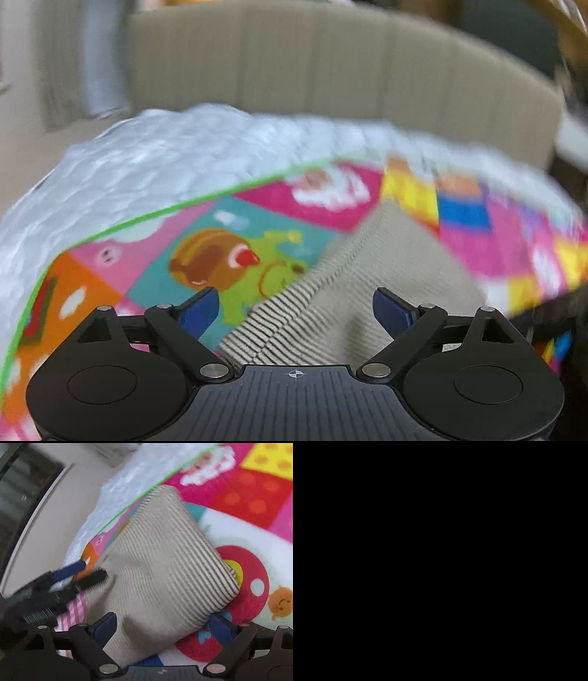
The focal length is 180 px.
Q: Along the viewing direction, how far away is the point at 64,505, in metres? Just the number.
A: 1.42
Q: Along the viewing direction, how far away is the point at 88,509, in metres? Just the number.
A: 1.54
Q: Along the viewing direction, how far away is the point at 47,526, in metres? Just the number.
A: 1.38
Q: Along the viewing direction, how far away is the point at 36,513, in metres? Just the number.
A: 1.29
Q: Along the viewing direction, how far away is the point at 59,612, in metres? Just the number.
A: 0.16
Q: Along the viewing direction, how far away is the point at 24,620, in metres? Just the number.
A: 0.14
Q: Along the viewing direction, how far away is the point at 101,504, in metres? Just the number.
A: 0.66
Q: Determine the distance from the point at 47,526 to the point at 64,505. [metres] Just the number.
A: 0.23
